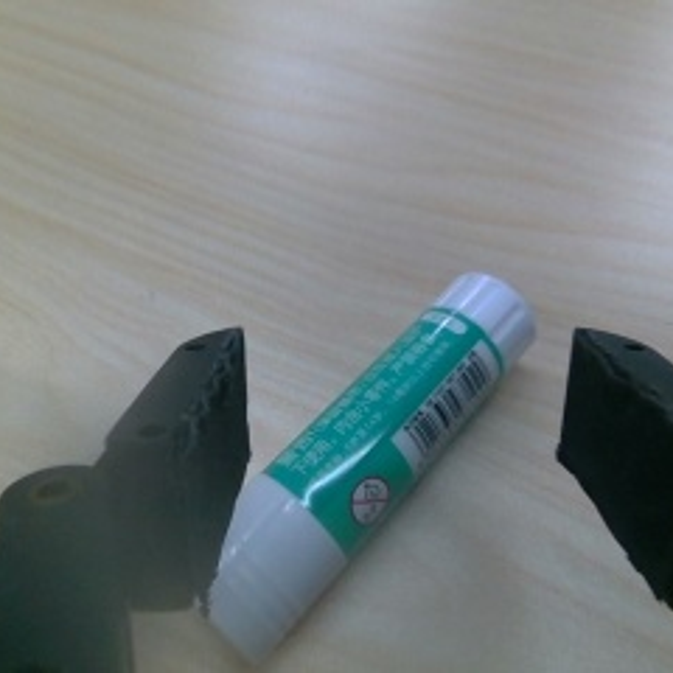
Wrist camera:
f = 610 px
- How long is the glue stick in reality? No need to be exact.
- 10 cm
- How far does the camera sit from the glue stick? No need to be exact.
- 12 cm
